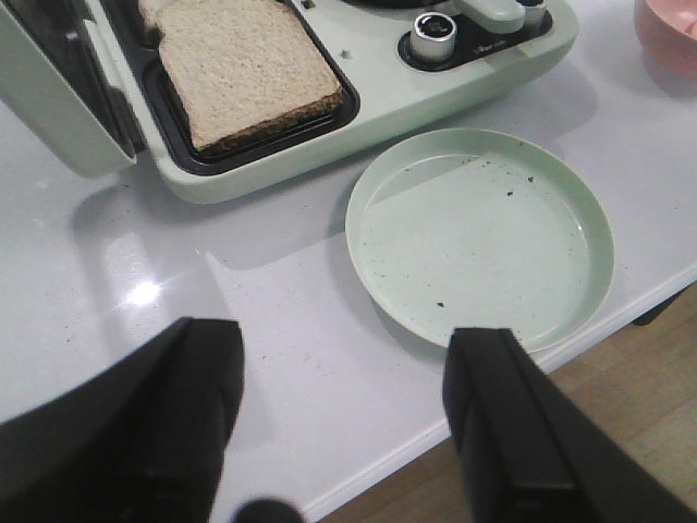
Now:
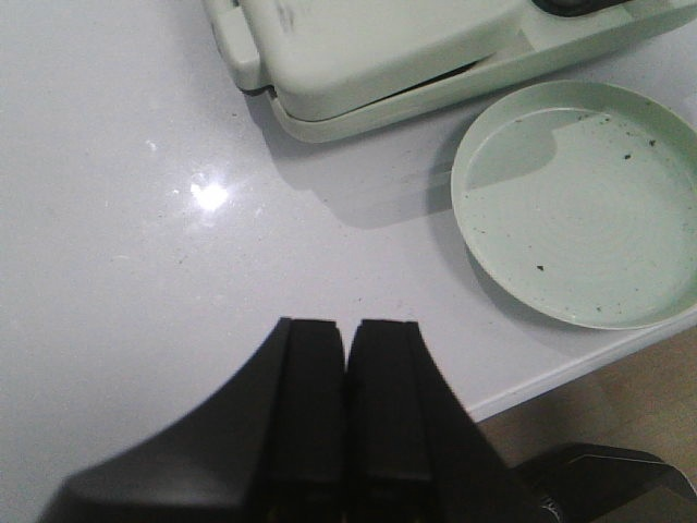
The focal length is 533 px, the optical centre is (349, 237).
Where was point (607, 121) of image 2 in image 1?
[487, 163]
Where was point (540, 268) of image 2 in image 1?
[441, 305]
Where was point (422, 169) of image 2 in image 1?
[319, 222]
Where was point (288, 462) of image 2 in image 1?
on the gripper
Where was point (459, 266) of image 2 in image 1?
[362, 312]
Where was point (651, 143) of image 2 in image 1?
[530, 179]
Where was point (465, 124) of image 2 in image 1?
[358, 176]
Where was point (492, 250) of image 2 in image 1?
[393, 292]
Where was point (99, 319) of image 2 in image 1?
out of view
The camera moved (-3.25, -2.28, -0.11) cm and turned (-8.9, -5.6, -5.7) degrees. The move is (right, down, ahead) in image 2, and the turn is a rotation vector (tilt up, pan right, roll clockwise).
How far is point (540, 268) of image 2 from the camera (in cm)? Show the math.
Match in image 1: (441, 305)
Lens distortion: small
Without the rotation = (441, 305) rotated by (8.9, 5.6, 5.7) degrees = (491, 234)
Disparity in x = 491 - 540 = -49 px
Pixels from centre = 491 - 349 = 142 px
Depth = (focal length * move right - pixels from centre * move ahead) / disparity = (533 * (-3.25) - 142 * (-0.11)) / (-49) = (-1732.25 - (-15.62)) / (-49) = -1716.63 / (-49) = 35.0 cm
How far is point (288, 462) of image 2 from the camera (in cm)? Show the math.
Match in image 1: it moves with the camera, so can't triangulate
Estimated depth ~ 7.2 cm
